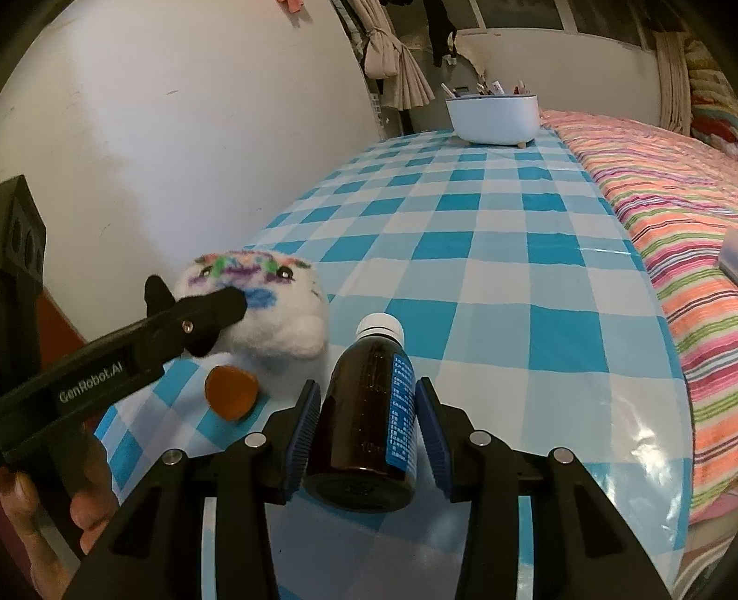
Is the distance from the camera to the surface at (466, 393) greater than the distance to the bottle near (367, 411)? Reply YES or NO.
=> YES.
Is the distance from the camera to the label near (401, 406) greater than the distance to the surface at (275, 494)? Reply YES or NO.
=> YES.
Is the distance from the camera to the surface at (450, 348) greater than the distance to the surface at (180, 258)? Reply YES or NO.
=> NO.
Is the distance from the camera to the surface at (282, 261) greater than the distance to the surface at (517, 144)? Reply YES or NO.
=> NO.
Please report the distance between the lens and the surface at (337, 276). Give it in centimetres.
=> 29.6 centimetres.
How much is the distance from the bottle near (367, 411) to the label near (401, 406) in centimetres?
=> 1.4 centimetres.
